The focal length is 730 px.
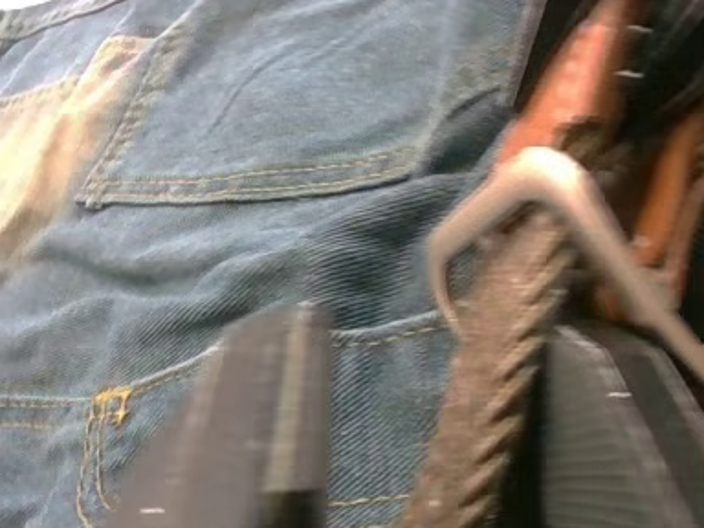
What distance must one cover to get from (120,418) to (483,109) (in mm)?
126

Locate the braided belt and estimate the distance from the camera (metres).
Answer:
[472, 431], 0.081 metres

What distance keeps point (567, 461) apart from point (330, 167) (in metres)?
0.147

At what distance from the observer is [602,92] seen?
3.86 inches

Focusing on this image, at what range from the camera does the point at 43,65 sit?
405mm

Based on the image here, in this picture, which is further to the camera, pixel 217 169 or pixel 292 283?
pixel 217 169

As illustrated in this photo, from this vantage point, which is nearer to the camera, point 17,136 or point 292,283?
point 292,283

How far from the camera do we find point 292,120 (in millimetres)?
238

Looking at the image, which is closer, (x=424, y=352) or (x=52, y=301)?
(x=424, y=352)

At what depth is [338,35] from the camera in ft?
0.832

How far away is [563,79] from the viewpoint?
0.101 m

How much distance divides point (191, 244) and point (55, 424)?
0.066 m

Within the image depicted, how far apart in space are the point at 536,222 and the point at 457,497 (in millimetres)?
36

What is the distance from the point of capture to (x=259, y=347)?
0.077m

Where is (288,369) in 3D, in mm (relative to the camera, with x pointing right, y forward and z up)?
(-6, 73, -11)

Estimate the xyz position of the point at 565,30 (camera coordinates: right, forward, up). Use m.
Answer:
(0.031, 0.104, 0.033)

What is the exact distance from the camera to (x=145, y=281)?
22.7 cm

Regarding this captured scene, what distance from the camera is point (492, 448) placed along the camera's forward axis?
0.079 m
